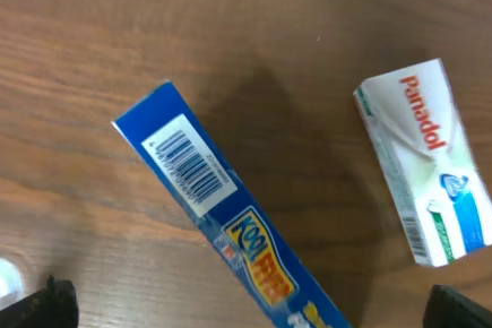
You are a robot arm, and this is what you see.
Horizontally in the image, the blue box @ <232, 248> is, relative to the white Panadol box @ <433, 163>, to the left.
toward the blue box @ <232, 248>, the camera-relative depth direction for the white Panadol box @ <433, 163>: closer
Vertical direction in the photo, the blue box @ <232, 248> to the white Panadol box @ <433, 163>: up.
